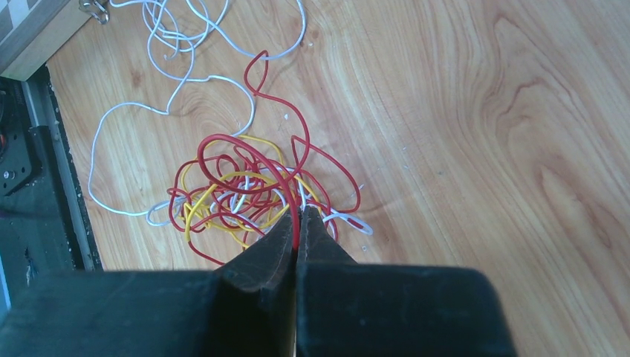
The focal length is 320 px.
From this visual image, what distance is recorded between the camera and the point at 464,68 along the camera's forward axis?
0.179 metres

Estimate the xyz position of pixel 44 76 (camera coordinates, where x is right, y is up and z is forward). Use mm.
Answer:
(-296, 111, 349)

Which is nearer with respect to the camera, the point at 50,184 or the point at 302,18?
the point at 302,18

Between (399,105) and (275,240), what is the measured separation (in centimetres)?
13.0

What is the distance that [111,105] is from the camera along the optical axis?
302 mm

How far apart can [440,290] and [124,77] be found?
0.339 m

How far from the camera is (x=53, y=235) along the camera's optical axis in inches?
13.08

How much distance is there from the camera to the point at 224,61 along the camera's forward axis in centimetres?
24.7

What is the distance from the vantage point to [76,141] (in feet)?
1.061

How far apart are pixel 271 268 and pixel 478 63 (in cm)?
16.6

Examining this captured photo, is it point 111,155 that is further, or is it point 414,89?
point 111,155

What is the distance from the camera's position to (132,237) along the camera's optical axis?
287 mm

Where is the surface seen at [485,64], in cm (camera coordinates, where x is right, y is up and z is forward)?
(9.6, 6.2, 17.5)

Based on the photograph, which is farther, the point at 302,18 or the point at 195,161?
the point at 195,161

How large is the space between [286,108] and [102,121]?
0.203 meters

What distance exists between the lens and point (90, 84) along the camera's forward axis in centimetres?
31.6

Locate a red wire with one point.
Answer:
(282, 179)

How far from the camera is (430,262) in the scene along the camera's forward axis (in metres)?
0.185
